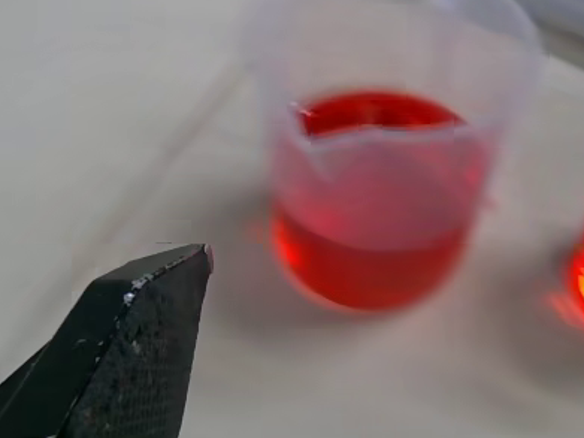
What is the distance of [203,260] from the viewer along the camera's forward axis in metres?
0.10

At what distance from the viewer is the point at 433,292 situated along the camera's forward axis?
0.788ft

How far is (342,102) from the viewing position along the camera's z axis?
24.4 cm

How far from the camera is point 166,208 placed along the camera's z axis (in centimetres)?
27.3

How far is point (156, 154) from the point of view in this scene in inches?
11.54

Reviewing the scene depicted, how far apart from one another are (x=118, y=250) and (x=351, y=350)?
4.27 inches

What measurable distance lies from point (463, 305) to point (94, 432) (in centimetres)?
19.6

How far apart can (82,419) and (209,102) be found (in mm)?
263

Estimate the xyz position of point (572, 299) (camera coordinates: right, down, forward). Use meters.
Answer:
(0.116, 0.033, 0.232)

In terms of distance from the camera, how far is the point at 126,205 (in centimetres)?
27.5

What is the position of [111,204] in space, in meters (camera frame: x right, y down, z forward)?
(-0.081, -0.007, 0.276)

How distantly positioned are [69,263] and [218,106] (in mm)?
107

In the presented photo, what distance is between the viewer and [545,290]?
0.24 metres

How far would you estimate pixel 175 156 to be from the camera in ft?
0.96

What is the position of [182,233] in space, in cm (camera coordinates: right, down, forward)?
(-4.7, 0.6, 26.4)

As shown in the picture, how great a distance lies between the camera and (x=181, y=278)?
89mm
